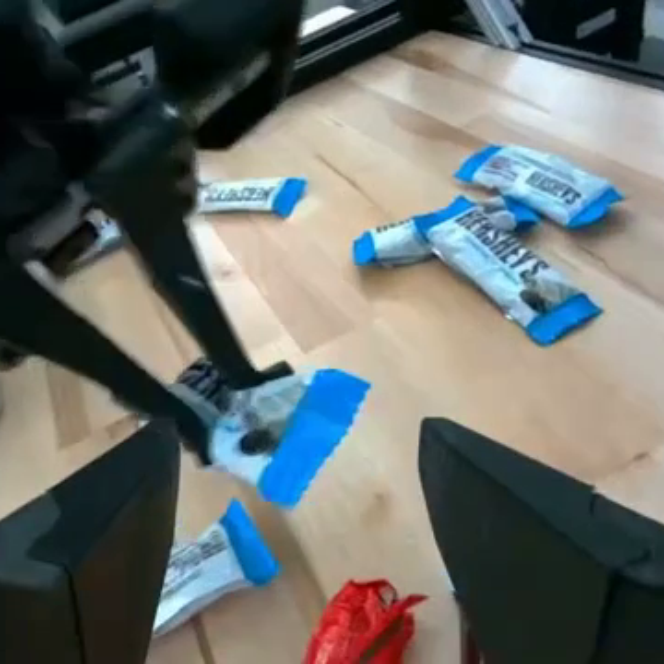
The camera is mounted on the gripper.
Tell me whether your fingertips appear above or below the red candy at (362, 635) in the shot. above
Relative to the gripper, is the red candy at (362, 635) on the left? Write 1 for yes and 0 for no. 0
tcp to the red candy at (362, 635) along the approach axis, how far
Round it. 4 centimeters
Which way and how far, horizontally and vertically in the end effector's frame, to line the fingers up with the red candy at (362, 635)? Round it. right: 2 centimeters, then down: 9 centimeters
